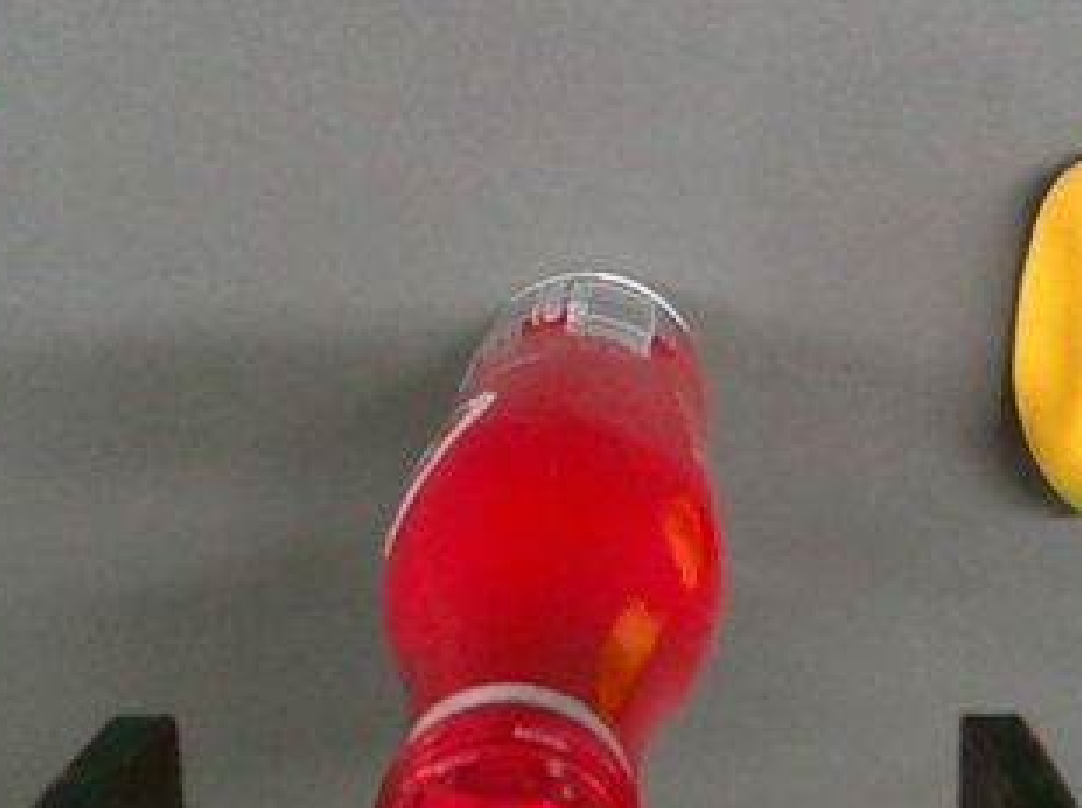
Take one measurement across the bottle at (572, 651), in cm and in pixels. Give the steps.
Actual size: about 3.8 cm
Endpoints: (390, 639), (701, 661)
Size in pixels = sqrt((701 - 390)^2 + (661 - 639)^2) = 312 px
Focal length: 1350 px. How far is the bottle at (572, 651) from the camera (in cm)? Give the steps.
Distance = focal length * actual size / size in pixels = 1350 * 3.8 / 312 = 16.4 cm
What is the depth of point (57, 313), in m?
0.303
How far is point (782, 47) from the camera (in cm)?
29.5
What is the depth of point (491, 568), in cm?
15.9
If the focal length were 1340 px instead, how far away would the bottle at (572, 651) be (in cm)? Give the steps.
Distance = focal length * actual size / size in pixels = 1340 * 3.8 / 312 = 16.3 cm
